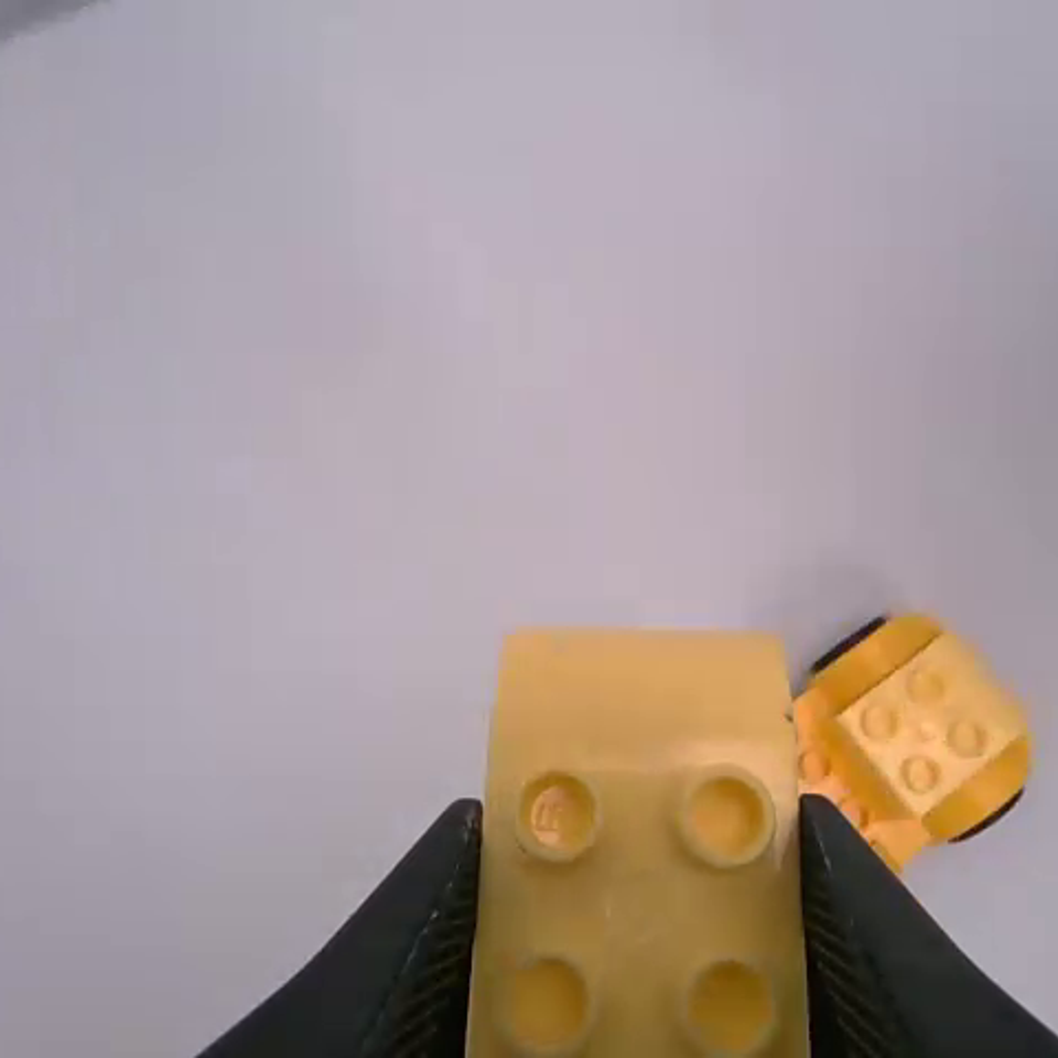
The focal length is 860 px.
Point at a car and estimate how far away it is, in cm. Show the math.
Location: (926, 728)
Endpoints: (831, 650), (985, 825)
Apparent size = sqrt((985 - 831)^2 + (825 - 650)^2) = 233 px
True size: about 5.9 cm
Depth = focal length * true size / apparent size = 860 * 5.9 / 233 = 21.8 cm
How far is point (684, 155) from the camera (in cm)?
32.8
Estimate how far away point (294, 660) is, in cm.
25.9
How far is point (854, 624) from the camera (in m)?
0.27
